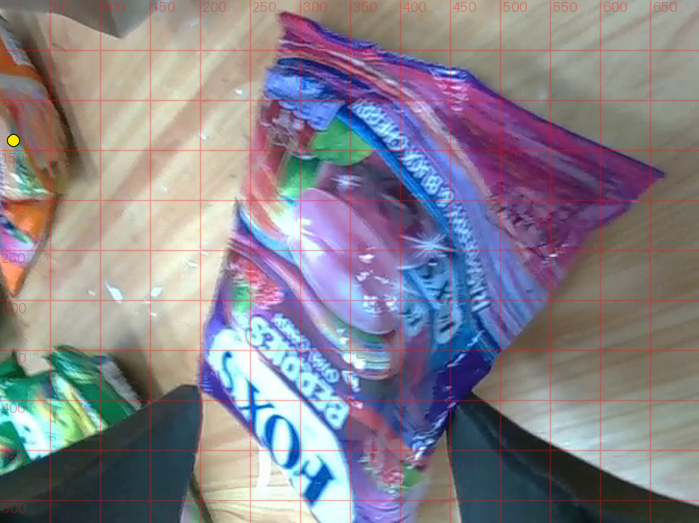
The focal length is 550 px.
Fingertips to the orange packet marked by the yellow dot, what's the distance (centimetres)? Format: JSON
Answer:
{"result_cm": 25.2}
